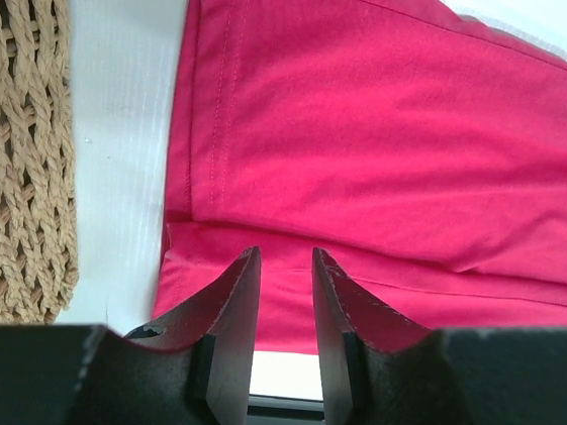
distance from camera to the shirt at (388, 111)? Answer in metres. Answer in JSON.
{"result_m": 0.219}
Depth-wise, how much farther is the spot at pixel (339, 189) than the spot at pixel (278, 25)? Answer in metres. Answer in JSON.
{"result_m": 0.055}
Camera-to-spot at pixel (205, 252) range? Answer in metres. Answer in JSON.
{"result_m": 0.256}
i need the depth for the spot at pixel (133, 200)
Answer in metres. Answer in JSON.
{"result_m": 0.250}
